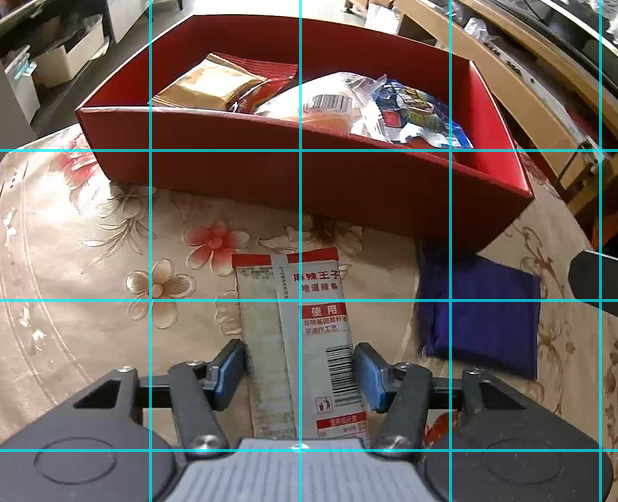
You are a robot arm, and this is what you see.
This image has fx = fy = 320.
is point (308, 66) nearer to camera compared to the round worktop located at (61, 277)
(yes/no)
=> no
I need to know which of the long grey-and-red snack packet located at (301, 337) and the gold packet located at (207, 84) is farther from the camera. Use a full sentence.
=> Measured from the camera, the farther of the long grey-and-red snack packet located at (301, 337) and the gold packet located at (207, 84) is the gold packet.
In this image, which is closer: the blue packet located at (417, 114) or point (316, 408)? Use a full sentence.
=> Of the two, the blue packet located at (417, 114) and point (316, 408), the one nearest the camera is point (316, 408).
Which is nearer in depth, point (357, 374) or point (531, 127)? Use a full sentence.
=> In this photo, of point (357, 374) and point (531, 127), the one closer to the camera is point (357, 374).
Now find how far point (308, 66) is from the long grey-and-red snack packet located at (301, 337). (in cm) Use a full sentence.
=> As the crow flies, the long grey-and-red snack packet located at (301, 337) to point (308, 66) is 25.0 cm.
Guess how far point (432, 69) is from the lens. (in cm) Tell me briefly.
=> Along the camera's viewing axis, point (432, 69) is 25.2 cm out.
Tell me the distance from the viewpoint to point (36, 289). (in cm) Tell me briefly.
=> The z-distance from the camera to point (36, 289) is 15.4 cm.
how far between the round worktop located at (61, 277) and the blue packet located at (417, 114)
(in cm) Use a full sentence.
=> The round worktop located at (61, 277) and the blue packet located at (417, 114) are 26.2 cm apart.
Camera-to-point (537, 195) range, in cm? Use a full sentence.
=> Relative to the camera, point (537, 195) sits at a depth of 25.1 cm.
